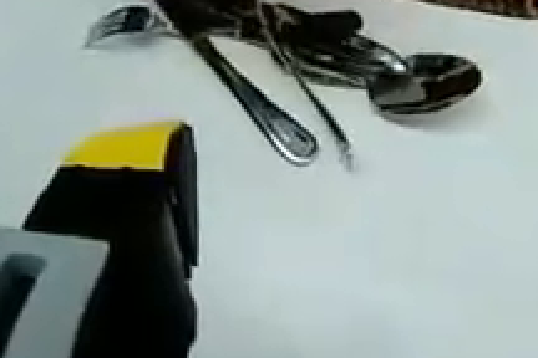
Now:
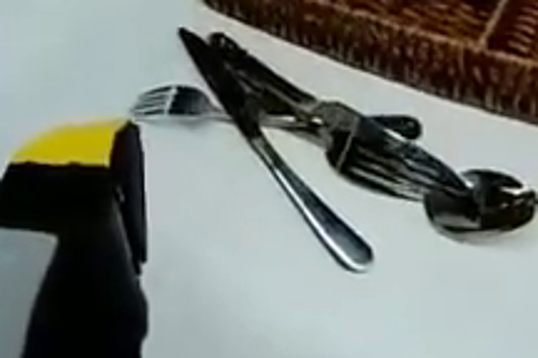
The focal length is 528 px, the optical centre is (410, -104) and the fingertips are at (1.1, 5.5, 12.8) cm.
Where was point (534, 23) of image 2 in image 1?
out of view
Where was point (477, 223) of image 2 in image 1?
[420, 99]
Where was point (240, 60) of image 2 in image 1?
out of view
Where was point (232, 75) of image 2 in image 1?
out of view
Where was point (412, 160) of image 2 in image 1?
[354, 51]
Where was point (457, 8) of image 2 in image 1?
out of view
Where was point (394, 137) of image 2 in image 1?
[337, 33]
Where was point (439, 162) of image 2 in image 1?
[381, 48]
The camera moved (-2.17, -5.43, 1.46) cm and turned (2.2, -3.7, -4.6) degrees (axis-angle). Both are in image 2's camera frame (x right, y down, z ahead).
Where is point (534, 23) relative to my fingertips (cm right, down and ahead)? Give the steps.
Same point in image 1: out of view, so can't triangulate
Estimated depth ≈ 36.3 cm
Right of the camera ≈ 8.8 cm
Down from the camera ≈ 9.2 cm
From the fingertips = (right, down, depth) − fingertips = (8.8, 9.2, 36.3) − (1.1, 5.5, 12.8) = (7.7, 3.7, 23.5) cm
If I closed now, would that point be between the fingertips? no
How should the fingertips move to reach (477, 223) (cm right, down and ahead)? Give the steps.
Same point in image 1: (420, 99)
Lens distortion: too large to triangulate
Estimated depth ≈ 22.2 cm
Right of the camera ≈ 3.3 cm
Down from the camera ≈ 16.2 cm
From the fingertips = (right, down, depth) − fingertips = (3.3, 16.2, 22.2) − (1.1, 5.5, 12.8) = (2.2, 10.7, 9.4) cm
If I closed now, would that point be between the fingertips? no
